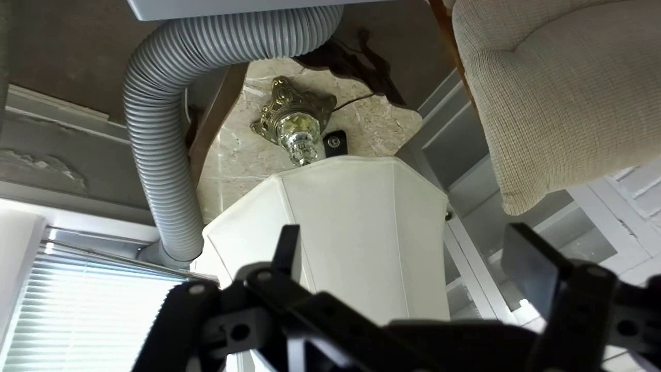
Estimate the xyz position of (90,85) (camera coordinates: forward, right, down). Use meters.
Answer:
(1.379, -0.881, -0.375)

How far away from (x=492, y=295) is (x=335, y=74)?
1.11m

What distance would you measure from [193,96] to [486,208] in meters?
1.34

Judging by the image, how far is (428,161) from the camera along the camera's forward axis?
5.894 feet

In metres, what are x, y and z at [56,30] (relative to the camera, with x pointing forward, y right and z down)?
(1.215, -0.885, -0.506)

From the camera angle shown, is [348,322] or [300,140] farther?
[300,140]

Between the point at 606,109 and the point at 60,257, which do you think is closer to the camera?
the point at 606,109

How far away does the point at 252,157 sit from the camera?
1.09m

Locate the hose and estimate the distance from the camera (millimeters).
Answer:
(154, 104), 873 millimeters

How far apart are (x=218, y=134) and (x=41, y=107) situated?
0.82 meters

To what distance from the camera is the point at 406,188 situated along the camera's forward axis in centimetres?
64.9

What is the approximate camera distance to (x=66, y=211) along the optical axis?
1180 mm

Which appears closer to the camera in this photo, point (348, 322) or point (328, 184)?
point (348, 322)

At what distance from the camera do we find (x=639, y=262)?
1187 millimetres

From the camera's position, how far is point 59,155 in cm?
130.8

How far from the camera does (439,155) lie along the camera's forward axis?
1.78 m

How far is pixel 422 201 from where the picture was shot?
68.8cm

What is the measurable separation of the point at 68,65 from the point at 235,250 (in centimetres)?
113.8

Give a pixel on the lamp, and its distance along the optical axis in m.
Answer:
(356, 221), 0.608 m
